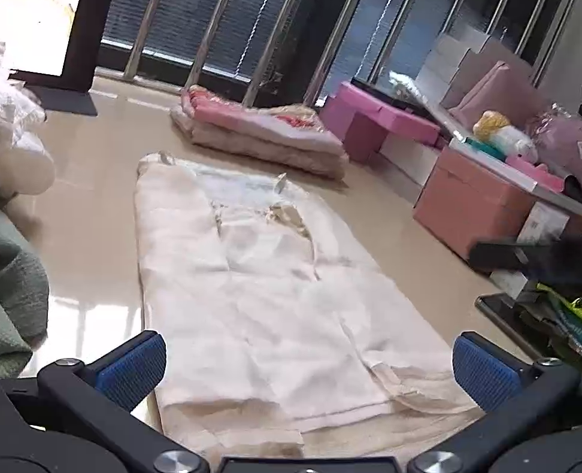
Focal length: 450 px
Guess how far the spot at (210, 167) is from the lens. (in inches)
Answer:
22 in
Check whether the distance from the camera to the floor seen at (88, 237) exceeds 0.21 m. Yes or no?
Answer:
yes
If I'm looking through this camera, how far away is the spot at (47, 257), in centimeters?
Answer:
28 cm
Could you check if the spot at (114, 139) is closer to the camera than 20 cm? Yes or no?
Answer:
no
